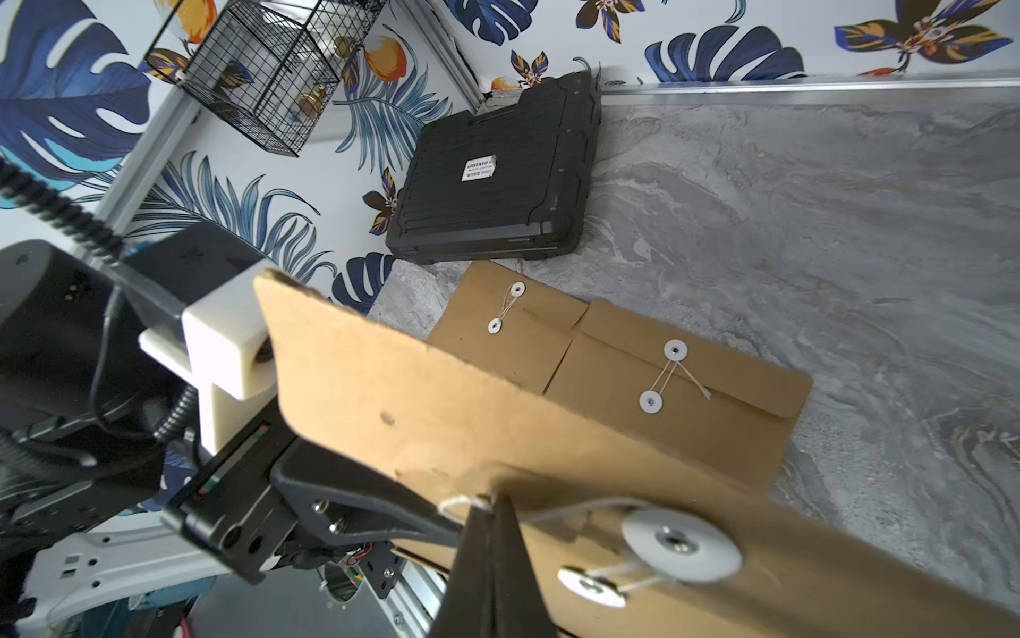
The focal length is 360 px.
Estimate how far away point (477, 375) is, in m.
0.08
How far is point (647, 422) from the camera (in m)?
0.41
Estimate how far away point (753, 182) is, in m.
0.44
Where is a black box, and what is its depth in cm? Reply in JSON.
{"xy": [473, 211], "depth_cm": 57.4}
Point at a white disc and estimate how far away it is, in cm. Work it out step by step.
Pixel: (600, 592)
Opposite edges: (558, 573), (625, 603)
Apparent span = √((625 − 558)² + (603 − 573)²) = 73 px
True span ≈ 2.6 cm
Depth = focal length × true span ÷ apparent span = 360 × 2.6 ÷ 73 = 12.8 cm
